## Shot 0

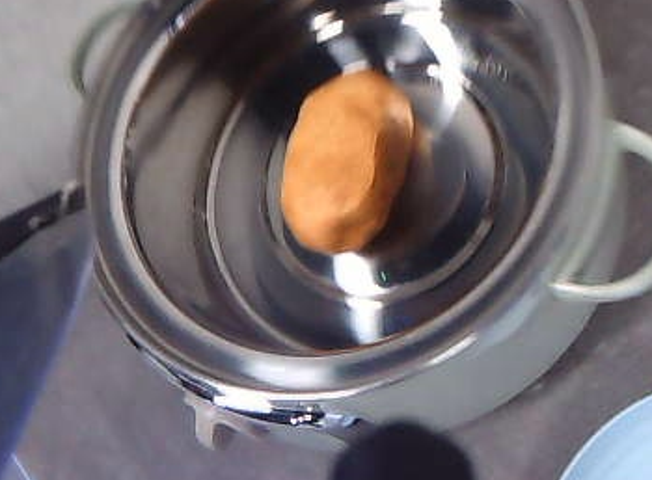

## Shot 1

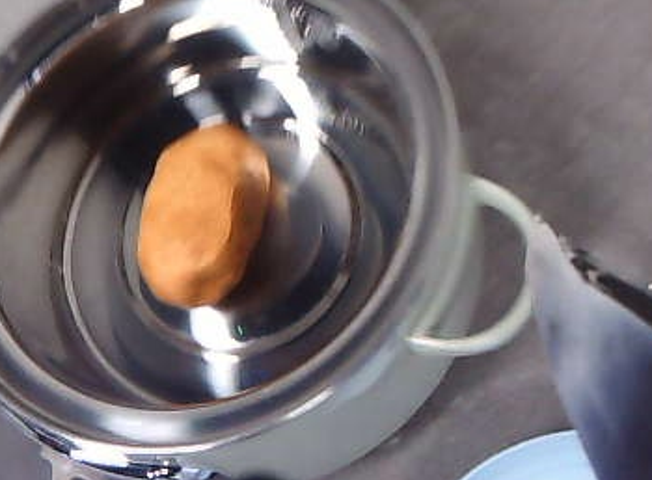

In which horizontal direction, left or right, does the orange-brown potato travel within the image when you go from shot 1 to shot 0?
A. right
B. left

A. right

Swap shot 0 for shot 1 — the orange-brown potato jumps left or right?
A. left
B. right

A. left

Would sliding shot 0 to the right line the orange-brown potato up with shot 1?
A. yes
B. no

B. no

